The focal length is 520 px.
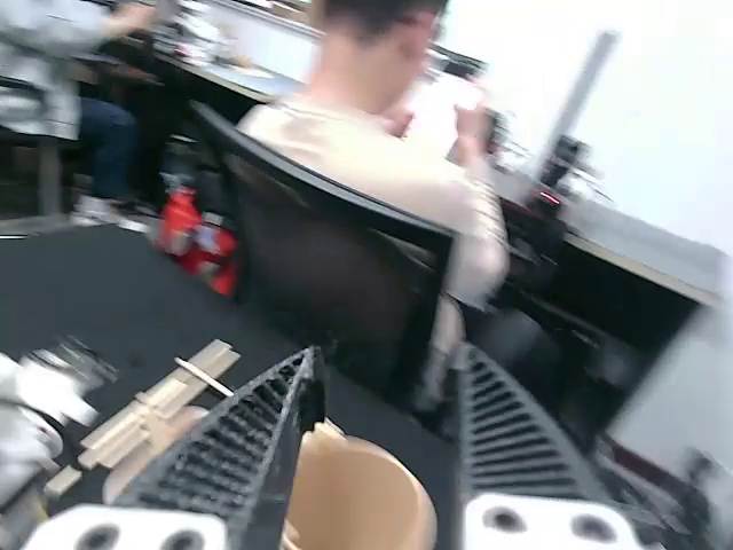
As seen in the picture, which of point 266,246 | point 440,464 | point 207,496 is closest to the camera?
point 207,496

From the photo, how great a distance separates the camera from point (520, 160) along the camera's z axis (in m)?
1.76

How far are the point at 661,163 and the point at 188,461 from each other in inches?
70.31

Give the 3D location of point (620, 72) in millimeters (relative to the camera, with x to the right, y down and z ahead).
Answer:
(786, -590, 1580)

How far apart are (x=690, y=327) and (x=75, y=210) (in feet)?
7.12

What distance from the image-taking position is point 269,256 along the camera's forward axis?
0.76 meters

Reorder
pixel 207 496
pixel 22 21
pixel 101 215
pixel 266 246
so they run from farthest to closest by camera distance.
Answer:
pixel 101 215, pixel 22 21, pixel 266 246, pixel 207 496

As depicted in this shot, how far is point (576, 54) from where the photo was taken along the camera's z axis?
1638 mm

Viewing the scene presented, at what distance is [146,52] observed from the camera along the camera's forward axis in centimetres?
205.0

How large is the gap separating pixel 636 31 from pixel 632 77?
0.13 m

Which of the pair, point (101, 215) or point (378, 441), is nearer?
point (378, 441)

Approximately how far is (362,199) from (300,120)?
0.17 metres

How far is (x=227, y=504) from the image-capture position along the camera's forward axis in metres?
0.08

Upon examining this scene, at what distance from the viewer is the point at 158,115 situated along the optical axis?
2194 mm

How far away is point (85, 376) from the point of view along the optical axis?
479 millimetres

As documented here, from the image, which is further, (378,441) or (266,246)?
(266,246)

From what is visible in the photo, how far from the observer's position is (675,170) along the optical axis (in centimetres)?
155.4

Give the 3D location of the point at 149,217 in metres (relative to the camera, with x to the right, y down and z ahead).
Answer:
(-0.864, -0.208, 2.139)

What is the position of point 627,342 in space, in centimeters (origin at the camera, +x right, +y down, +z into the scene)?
(80.1, 22.3, 156.8)

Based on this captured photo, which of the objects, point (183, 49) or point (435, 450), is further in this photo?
point (183, 49)

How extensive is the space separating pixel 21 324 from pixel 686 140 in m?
1.69

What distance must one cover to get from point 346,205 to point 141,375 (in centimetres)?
28.2

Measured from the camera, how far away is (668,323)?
1491 mm
